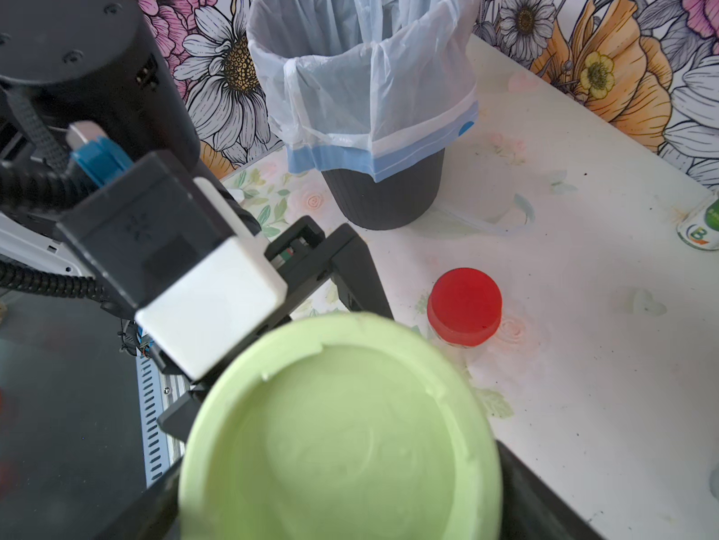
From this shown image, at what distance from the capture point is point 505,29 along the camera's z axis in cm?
60.5

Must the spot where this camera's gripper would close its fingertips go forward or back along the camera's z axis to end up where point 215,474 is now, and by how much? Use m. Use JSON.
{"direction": "back", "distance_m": 0.023}

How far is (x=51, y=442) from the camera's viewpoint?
1.517ft

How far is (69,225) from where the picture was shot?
7.4 centimetres

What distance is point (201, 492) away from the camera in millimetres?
68

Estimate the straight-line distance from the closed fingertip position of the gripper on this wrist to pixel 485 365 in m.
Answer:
0.344

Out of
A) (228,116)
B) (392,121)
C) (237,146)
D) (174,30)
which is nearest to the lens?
(392,121)

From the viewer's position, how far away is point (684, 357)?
0.352m

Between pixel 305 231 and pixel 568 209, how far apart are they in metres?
0.451

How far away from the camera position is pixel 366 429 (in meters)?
0.080

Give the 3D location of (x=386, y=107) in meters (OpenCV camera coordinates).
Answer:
(0.023, -0.134, 0.276)

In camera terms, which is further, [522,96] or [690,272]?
[522,96]

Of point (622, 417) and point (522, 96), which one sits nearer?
point (622, 417)

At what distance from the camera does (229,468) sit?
0.074m

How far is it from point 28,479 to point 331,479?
0.689m

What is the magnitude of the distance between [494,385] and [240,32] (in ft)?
2.202

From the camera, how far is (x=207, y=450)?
69 millimetres

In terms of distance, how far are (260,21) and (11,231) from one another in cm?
34.4

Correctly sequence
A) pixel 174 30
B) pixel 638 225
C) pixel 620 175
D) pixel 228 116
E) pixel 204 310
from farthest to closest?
pixel 228 116 → pixel 174 30 → pixel 620 175 → pixel 638 225 → pixel 204 310

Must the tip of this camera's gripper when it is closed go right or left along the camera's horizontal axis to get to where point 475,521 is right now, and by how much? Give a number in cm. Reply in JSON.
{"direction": "right", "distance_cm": 3.0}

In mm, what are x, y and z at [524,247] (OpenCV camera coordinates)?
(236, -29, 447)

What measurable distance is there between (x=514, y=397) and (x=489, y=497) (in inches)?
13.80

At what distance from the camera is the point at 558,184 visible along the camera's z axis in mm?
477

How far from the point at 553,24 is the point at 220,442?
70.2 centimetres

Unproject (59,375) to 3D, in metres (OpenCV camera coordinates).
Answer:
(-0.548, 0.179, 0.518)

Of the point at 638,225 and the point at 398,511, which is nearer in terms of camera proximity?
the point at 398,511

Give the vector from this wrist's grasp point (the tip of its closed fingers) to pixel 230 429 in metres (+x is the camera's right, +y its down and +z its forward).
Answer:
(-0.028, -0.017, -0.021)
